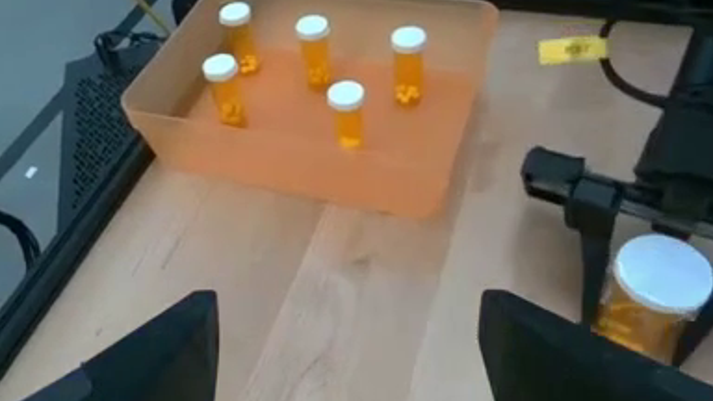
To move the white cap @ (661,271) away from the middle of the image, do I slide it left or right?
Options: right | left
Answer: right
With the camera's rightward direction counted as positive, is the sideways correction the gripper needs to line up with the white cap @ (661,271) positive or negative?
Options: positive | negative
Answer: positive
